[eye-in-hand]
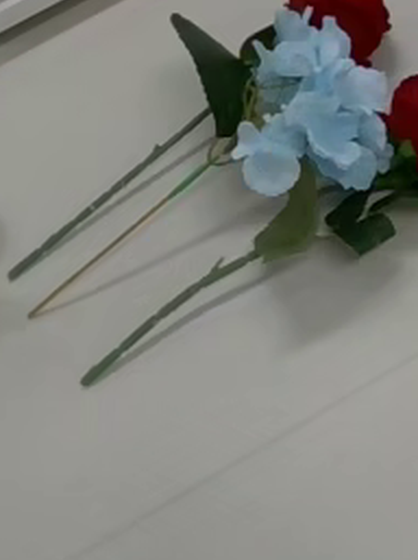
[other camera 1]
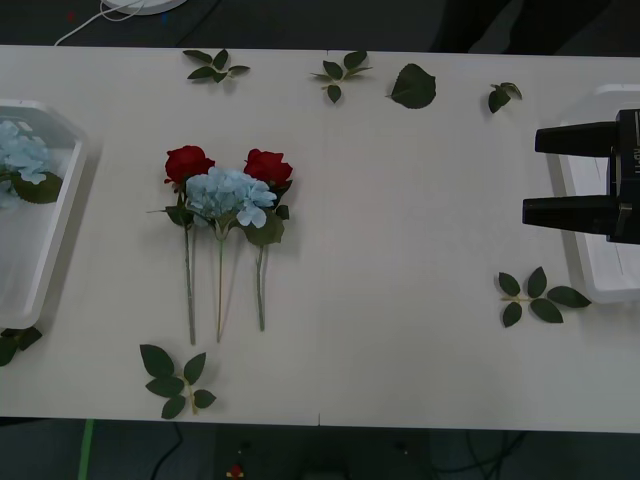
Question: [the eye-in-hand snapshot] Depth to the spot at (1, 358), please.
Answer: The z-distance from the camera to the spot at (1, 358) is 590 mm.

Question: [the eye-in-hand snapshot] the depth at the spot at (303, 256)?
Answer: The camera sees the spot at (303, 256) at a depth of 552 mm.

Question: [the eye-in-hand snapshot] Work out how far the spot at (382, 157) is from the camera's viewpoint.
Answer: The depth at the spot at (382, 157) is 518 mm.

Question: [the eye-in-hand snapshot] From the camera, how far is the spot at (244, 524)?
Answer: The spot at (244, 524) lies at roughly 481 mm from the camera.

